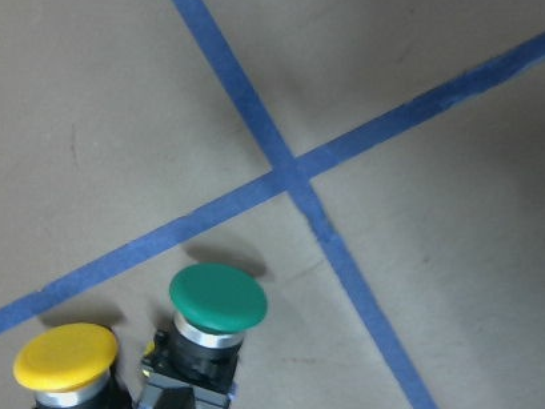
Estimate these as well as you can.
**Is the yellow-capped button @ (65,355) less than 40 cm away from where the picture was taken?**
Yes

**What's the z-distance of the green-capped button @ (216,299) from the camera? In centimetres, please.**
About 24.0 cm

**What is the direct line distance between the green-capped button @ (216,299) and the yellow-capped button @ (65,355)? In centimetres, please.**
About 6.6 cm

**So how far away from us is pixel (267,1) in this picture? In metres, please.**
About 0.218 m

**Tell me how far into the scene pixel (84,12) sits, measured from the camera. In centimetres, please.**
About 22.7 cm

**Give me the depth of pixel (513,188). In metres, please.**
About 0.228 m

